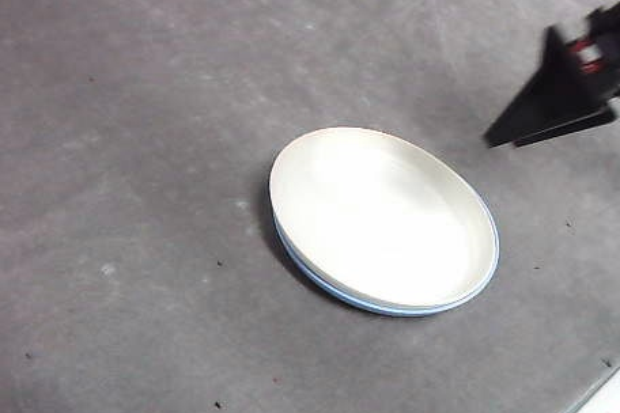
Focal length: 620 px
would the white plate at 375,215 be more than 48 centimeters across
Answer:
No.
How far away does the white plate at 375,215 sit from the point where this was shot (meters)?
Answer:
0.54 meters.
